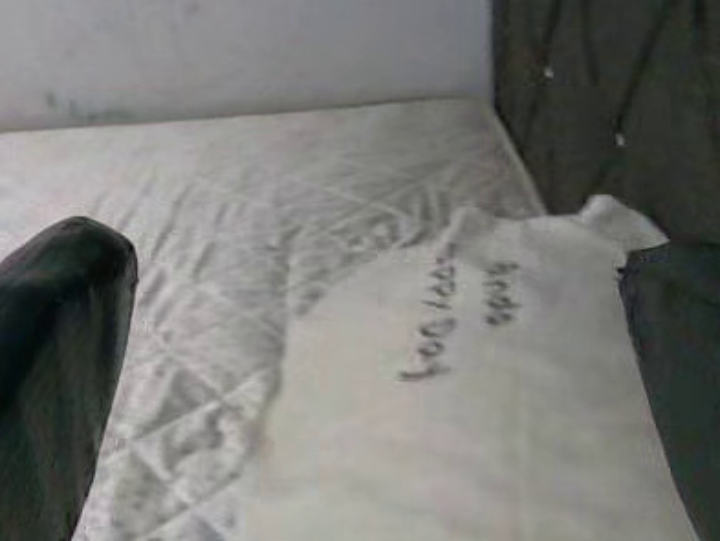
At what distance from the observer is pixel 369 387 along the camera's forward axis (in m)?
0.467

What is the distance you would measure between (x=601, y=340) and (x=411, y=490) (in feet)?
0.495

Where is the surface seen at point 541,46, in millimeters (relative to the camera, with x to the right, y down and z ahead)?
(229, -283, 945)

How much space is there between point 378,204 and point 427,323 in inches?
22.26

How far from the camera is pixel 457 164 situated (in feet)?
3.728

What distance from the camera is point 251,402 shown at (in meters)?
0.707

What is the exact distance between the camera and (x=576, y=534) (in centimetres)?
33.1

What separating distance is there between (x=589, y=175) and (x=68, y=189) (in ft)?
2.660

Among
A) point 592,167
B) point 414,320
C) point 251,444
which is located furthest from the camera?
point 592,167

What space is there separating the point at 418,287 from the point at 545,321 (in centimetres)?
11.1

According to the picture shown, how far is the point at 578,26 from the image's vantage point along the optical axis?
77.9 centimetres

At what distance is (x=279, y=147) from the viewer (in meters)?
1.256

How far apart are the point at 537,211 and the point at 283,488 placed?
63.4 centimetres

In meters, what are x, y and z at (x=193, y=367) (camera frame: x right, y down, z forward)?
(-0.169, 0.098, 0.756)

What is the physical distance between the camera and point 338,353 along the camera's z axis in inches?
21.10

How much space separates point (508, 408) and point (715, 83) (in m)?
0.257

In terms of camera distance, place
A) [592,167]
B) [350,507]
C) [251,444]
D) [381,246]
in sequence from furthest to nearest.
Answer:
[381,246] > [592,167] > [251,444] > [350,507]

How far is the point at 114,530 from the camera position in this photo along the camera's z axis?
0.583 meters

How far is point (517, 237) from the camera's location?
1.908ft

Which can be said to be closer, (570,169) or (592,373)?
(592,373)

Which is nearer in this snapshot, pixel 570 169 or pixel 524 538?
pixel 524 538

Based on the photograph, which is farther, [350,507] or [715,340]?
[350,507]

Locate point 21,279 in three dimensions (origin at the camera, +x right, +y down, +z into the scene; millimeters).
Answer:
(-35, 1, 75)
